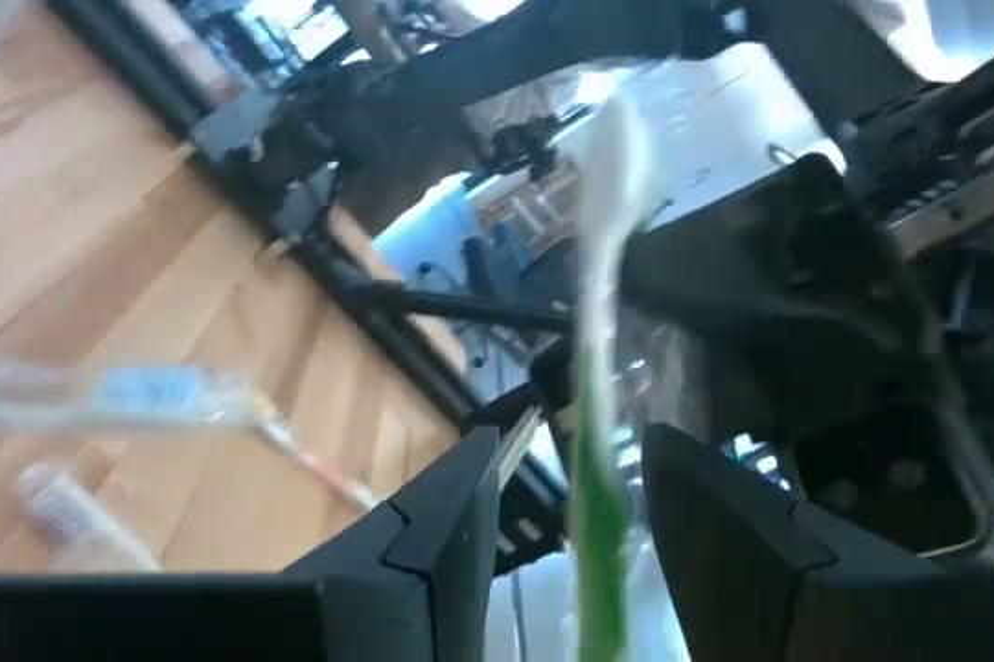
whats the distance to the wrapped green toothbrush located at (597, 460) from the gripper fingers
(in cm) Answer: 0.5 centimeters
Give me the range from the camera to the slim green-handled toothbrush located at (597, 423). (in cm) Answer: 10.9 centimeters
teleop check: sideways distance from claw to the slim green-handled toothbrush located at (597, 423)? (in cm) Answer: right by 0.3 centimeters
